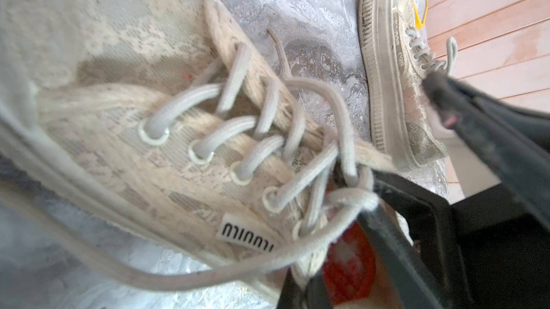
If the camera-carrying gripper advances 400 millimetres, do the fingertips travel past the point even with the shoe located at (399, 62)? Return a boolean.
True
How far should the shoelace located at (416, 45) move left/right, up/down and forward/back, in the camera's frame, to reach where the shoe located at (399, 62) is? (in millimeters) No need to be exact.
26 millimetres left, 22 millimetres down, 10 millimetres back
